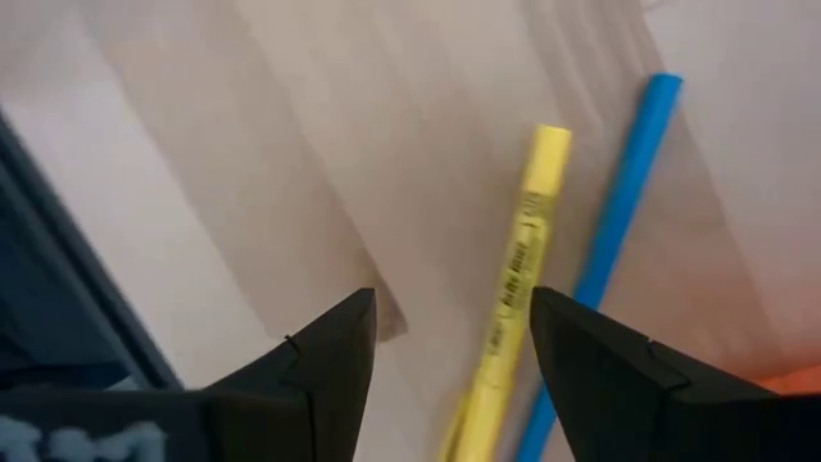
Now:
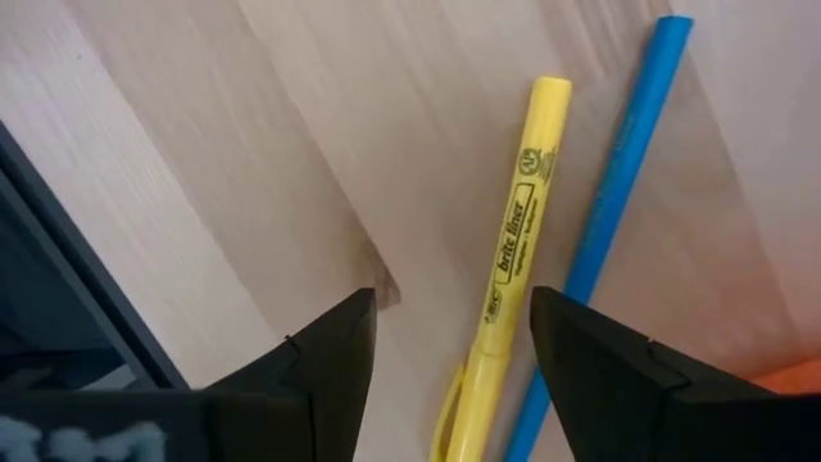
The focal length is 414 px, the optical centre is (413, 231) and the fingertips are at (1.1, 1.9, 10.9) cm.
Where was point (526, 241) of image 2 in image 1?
[529, 279]
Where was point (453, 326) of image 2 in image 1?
[457, 359]
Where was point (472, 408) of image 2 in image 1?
[475, 438]
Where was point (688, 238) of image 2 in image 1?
[681, 273]
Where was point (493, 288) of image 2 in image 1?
[496, 321]
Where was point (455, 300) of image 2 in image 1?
[459, 334]
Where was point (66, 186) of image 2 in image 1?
[80, 205]
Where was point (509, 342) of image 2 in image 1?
[512, 373]
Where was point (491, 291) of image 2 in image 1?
[495, 325]
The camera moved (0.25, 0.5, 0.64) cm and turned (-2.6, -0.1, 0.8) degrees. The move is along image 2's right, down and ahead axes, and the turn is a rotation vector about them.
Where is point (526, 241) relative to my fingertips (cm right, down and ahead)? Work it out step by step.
Match in image 1: (529, 279)
Lens distortion: small
With the camera's turn undone = (529, 279) rotated by (2.6, 0.1, -0.8) degrees = (530, 258)
Disparity in y = 258 − 241 = 17 px
Pixels from centre = 258 − 231 = 27 px
Depth = (focal length × move down − pixels from centre × move ahead) ÷ disparity = (414 × 0.5 − 27 × 0.64) ÷ 17 = (207 − 17.28) ÷ 17 = 189.72 ÷ 17 = 11.2 cm
Right of the camera = (x − centre x) × depth ÷ focal length = (526 − 413) × 11.2 ÷ 414 = 3.1 cm
Down from the camera = (y − centre y) × depth ÷ focal length = (241 − 231) × 11.2 ÷ 414 = 0.3 cm
Offset = (right, down, depth) − fingertips = (3.1, 0.3, 11.2) − (1.1, 1.9, 10.9) = (2.0, -1.6, 0.3) cm
Between the fingers? maybe
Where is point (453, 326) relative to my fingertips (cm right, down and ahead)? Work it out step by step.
Match in image 1: (457, 359)
Lens distortion: small, but the point shifts too little to triangulate reliably
Depth by eye ≈ 12.7 cm
Right of the camera = (x − centre x) × depth ÷ focal length = (453 − 413) × 12.7 ÷ 414 = 1.2 cm
Down from the camera = (y − centre y) × depth ÷ focal length = (326 − 231) × 12.7 ÷ 414 = 2.9 cm
Offset = (right, down, depth) − fingertips = (1.2, 2.9, 12.7) − (1.1, 1.9, 10.9) = (0.1, 1.0, 1.8) cm
Between the fingers? maybe
